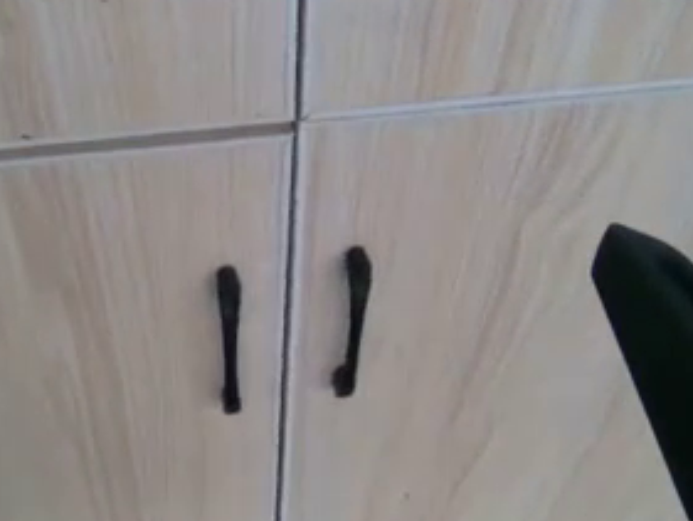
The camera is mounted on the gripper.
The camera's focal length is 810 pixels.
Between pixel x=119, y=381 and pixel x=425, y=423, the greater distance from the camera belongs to pixel x=425, y=423.
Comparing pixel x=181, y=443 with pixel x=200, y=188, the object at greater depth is pixel x=181, y=443.
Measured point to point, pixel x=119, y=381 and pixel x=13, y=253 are 14 centimetres apart.
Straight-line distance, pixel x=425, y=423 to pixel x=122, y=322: 27 centimetres.
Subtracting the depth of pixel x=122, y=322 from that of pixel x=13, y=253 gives -6 centimetres.
